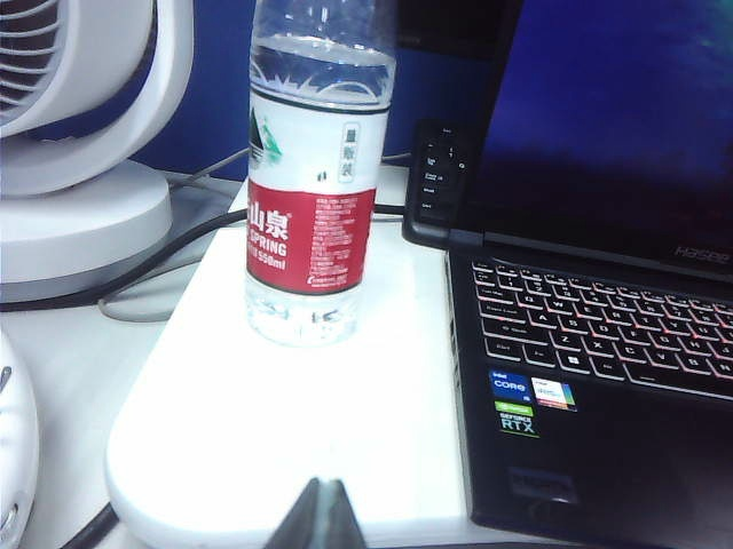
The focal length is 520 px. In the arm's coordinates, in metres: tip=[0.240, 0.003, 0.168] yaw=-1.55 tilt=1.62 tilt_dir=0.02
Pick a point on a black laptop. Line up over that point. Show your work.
Black laptop: pixel (578, 214)
Going straight down, the gripper lands: below the picture
Gap right in the picture: about 0.156 m
Gap up in the picture: about 0.281 m
Picture right, in the arm's axes = (cos(yaw), sin(yaw)) = (cos(-1.55), sin(-1.55)) = (0.021, -1.000)
Picture up, in the arm's axes = (-sin(yaw), cos(yaw)) = (1.000, 0.021)
Move = gap right * picture right + gap up * picture up = 0.156 * (0.021, -1.000) + 0.281 * (1.000, 0.021) = (0.284, -0.150) m
Target = tip + move = (0.240, 0.003) + (0.284, -0.150) = (0.524, -0.147) m
Distance to move = sqrt(0.284^2 + (-0.150)^2) = 0.321 m
Lined up already (within 0.02 m)? 0.321 >= 0.02, so no
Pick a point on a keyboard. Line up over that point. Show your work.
Keyboard: pixel (622, 334)
Going straight down, the gripper lands: below the picture
Gap right in the picture: about 0.161 m
Gap up in the picture: about 0.190 m
Picture right, in the arm's axes = (cos(yaw), sin(yaw)) = (cos(-1.55), sin(-1.55)) = (0.021, -1.000)
Picture up, in the arm's axes = (-sin(yaw), cos(yaw)) = (1.000, 0.021)
Move = gap right * picture right + gap up * picture up = 0.161 * (0.021, -1.000) + 0.190 * (1.000, 0.021) = (0.193, -0.157) m
Target = tip + move = (0.240, 0.003) + (0.193, -0.157) = (0.433, -0.154) m
Distance to move = sqrt(0.193^2 + (-0.157)^2) = 0.249 m
Lined up already (within 0.02 m)? 0.249 >= 0.02, so no
